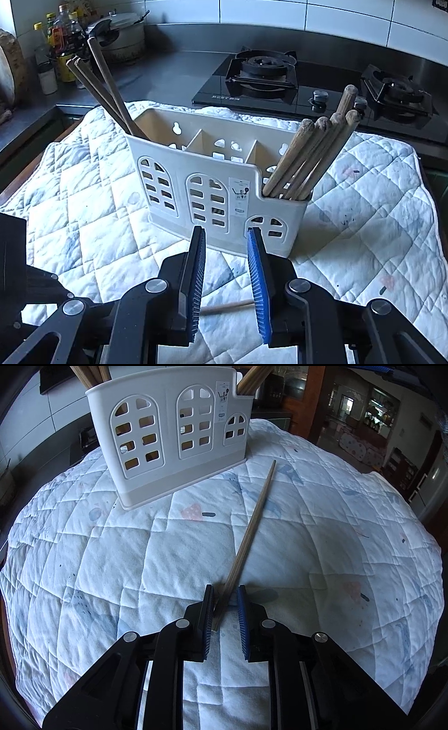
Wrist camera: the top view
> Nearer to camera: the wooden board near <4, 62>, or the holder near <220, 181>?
The holder sits closer.
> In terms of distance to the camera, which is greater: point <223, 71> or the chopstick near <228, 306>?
Point <223, 71> is the farther one.
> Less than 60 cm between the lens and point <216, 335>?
Yes.
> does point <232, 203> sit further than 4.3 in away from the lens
Yes.
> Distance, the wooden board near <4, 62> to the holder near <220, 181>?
My estimate is 821 mm.
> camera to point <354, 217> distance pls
Roughly 355 mm from the viewpoint.
